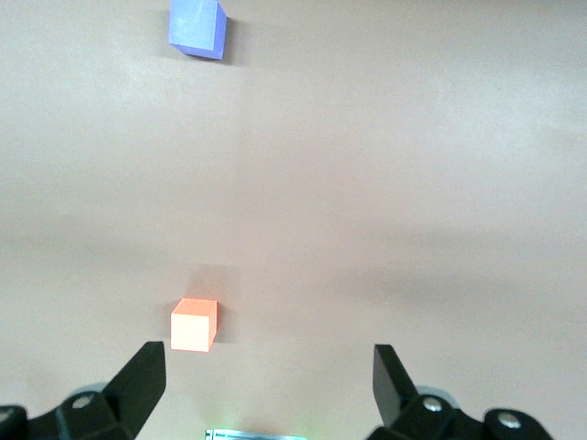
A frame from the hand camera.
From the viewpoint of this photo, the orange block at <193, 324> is 561 mm away.
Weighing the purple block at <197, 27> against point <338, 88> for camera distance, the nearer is the purple block at <197, 27>.
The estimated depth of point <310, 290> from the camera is 611 mm.
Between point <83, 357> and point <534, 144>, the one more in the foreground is point <534, 144>.
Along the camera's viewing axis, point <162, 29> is 516 mm out.
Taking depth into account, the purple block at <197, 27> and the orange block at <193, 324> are 430 mm apart.
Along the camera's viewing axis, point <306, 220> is 583 mm out.
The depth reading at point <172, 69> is 528 mm.
